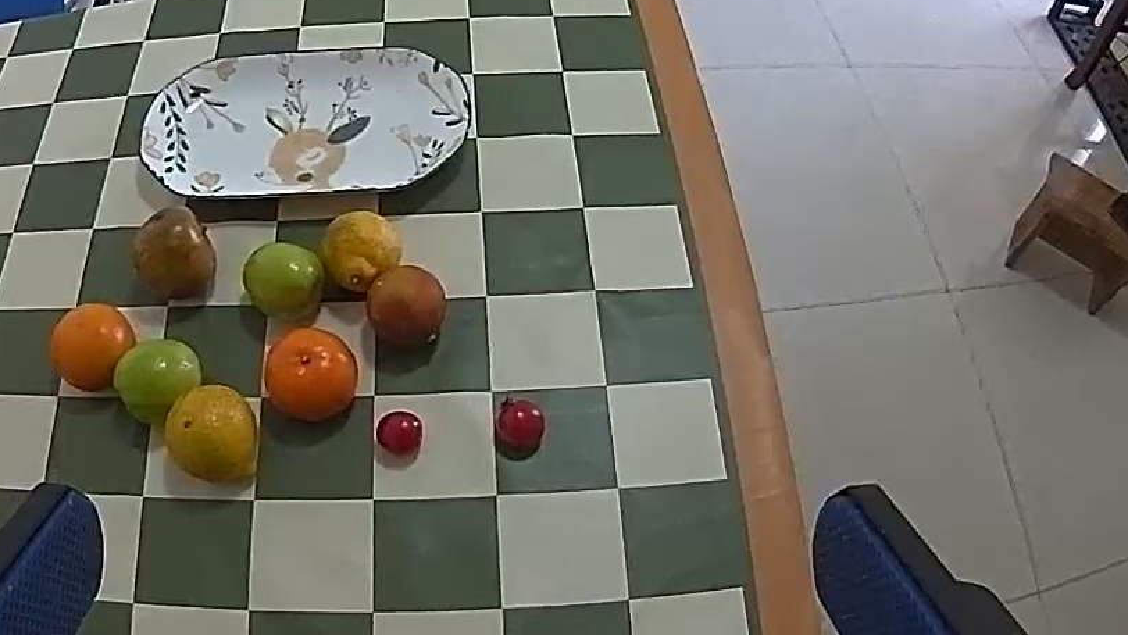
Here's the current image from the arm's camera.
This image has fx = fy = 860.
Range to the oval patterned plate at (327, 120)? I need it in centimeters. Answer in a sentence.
The distance from the camera to the oval patterned plate at (327, 120) is 71.2 centimeters.

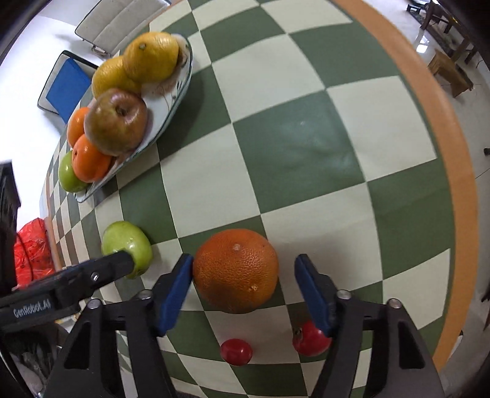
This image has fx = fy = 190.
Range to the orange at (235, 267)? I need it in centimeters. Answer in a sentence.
The distance from the camera to the orange at (235, 267) is 9.3 centimeters.

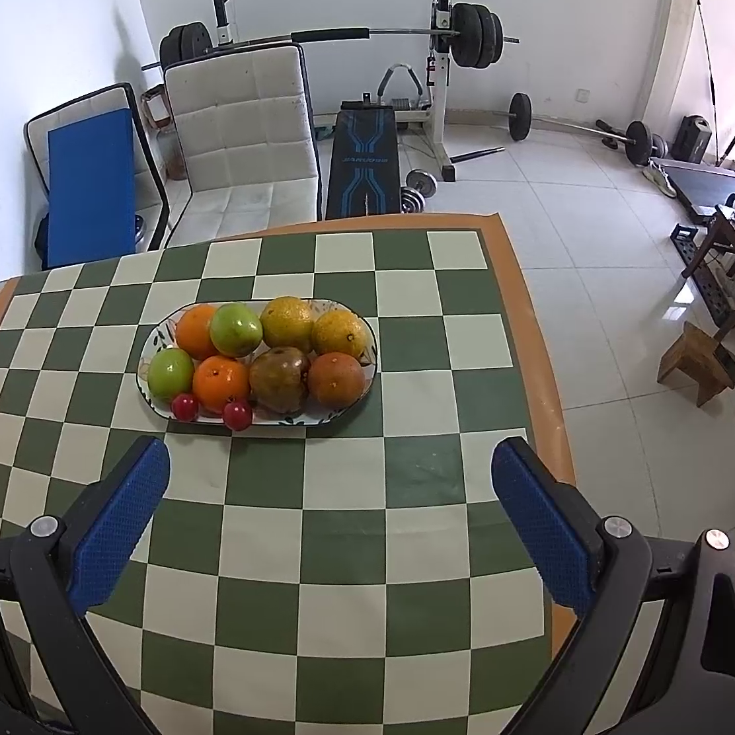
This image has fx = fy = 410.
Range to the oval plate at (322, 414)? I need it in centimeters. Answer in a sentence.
The distance from the camera to the oval plate at (322, 414) is 40.3 centimeters.

